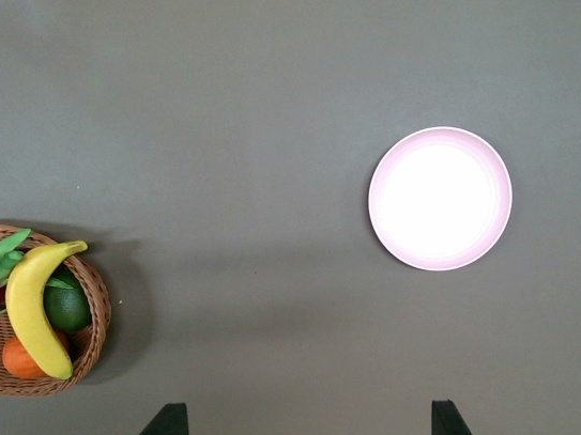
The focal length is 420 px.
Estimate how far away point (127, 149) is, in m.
0.59
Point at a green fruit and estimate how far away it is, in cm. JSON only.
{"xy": [67, 307], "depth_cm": 55.1}
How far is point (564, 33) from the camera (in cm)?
54.9
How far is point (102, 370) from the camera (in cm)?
64.8
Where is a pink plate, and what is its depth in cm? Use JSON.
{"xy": [440, 195], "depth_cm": 58.2}
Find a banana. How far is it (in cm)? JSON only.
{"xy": [31, 273], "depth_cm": 51.0}
